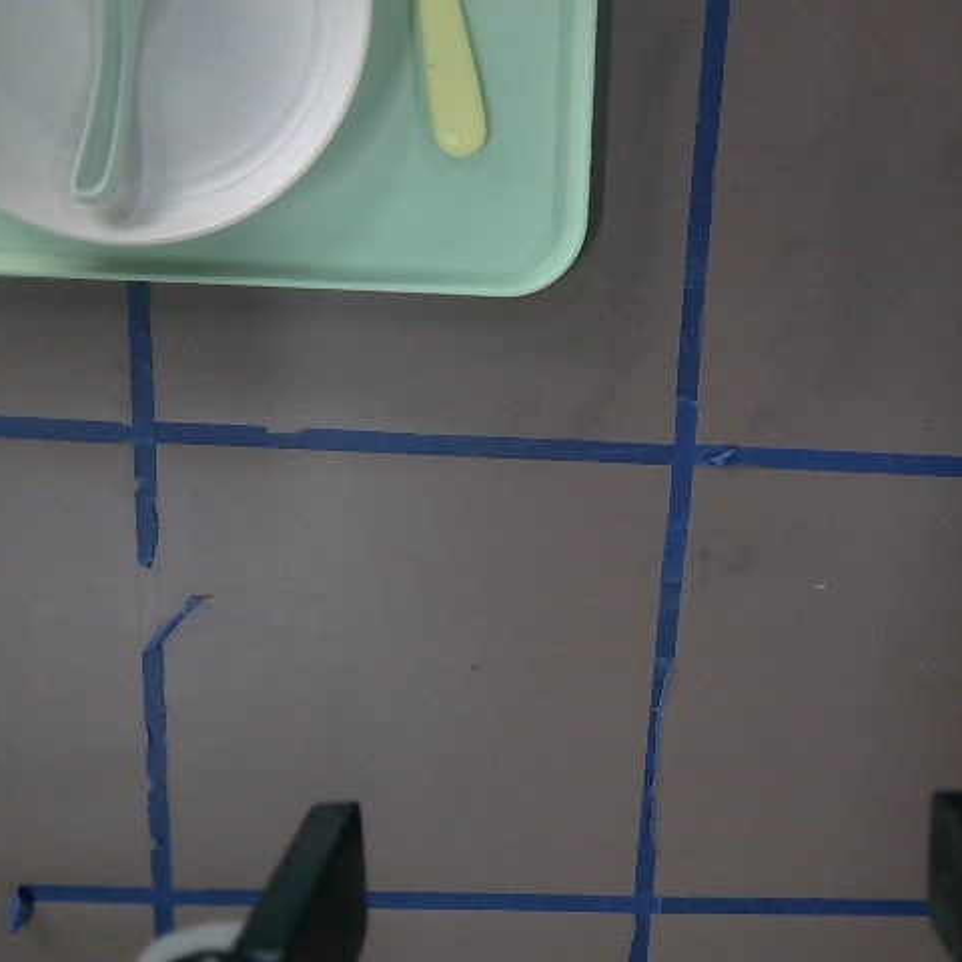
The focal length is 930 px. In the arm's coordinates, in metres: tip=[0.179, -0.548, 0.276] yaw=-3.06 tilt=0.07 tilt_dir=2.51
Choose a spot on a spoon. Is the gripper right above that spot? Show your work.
Spoon: at (107, 139)
Where the gripper would land: (568, 518)
Offset right in the image: about -0.188 m
Offset up in the image: about 0.169 m
Image right, in the arm's axes = (cos(yaw), sin(yaw)) = (cos(-3.06), sin(-3.06)) = (-0.997, -0.082)
Image up, in the arm's axes = (-sin(yaw), cos(yaw)) = (0.082, -0.997)
Move = offset right * image right + offset up * image up = -0.188 * (-0.997, -0.082) + 0.169 * (0.082, -0.997) = (0.201, -0.153) m
Goal = tip + move = (0.179, -0.548) + (0.201, -0.153) = (0.380, -0.701) m
Distance to move = sqrt(0.201^2 + (-0.153)^2) = 0.253 m
Lined up (within 0.02 m)? 0.253 >= 0.02, so no
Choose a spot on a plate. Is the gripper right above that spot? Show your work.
Plate: at (249, 81)
Where the gripper would land: (568, 518)
Offset right in the image: about -0.128 m
Offset up in the image: about 0.191 m
Image right, in the arm's axes = (cos(yaw), sin(yaw)) = (cos(-3.06), sin(-3.06)) = (-0.997, -0.082)
Image up, in the arm's axes = (-sin(yaw), cos(yaw)) = (0.082, -0.997)
Move = offset right * image right + offset up * image up = -0.128 * (-0.997, -0.082) + 0.191 * (0.082, -0.997) = (0.143, -0.180) m
Goal = tip + move = (0.179, -0.548) + (0.143, -0.180) = (0.322, -0.728) m
Distance to move = sqrt(0.143^2 + (-0.180)^2) = 0.230 m
Lined up (within 0.02 m)? 0.230 >= 0.02, so no
